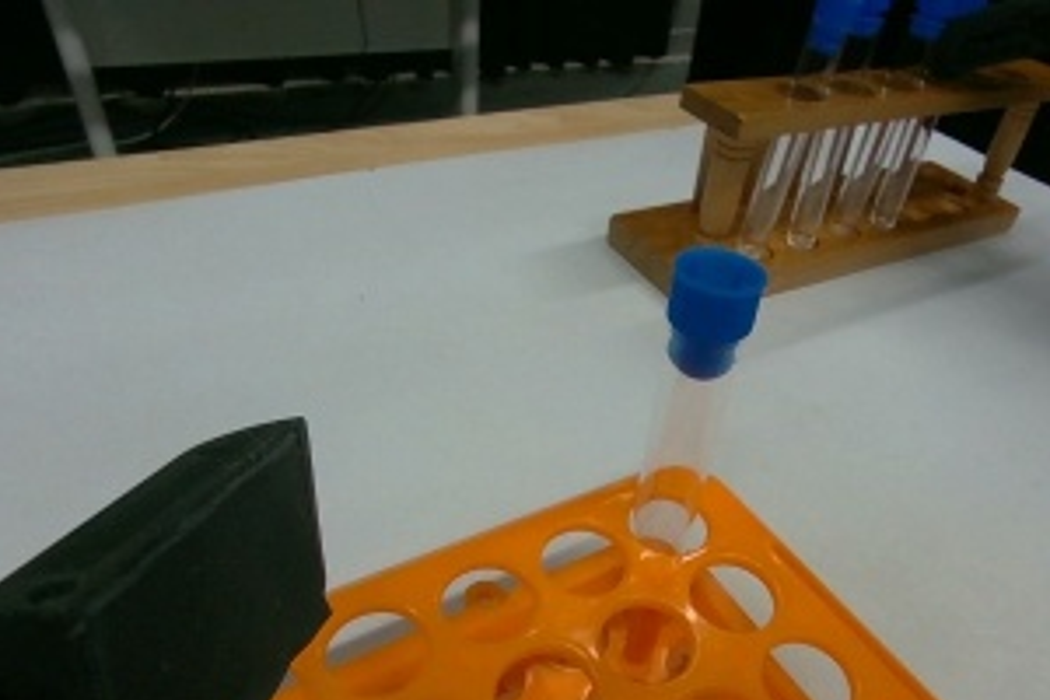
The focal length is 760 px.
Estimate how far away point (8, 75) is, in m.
1.679
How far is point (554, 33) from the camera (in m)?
2.325
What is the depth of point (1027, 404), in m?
0.312
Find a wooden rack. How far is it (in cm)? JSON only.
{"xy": [957, 211], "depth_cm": 41.9}
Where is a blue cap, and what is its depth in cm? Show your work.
Position in the image: (719, 281)
Edges: (695, 377), (726, 251)
Size in pixels = √((726 − 695)² + (377 − 251)²) = 130 px
Physical size ≈ 2.3 cm
Distance from the camera = focal length × physical size ÷ size in pixels = 760 × 2.3 ÷ 130 = 13.4 cm
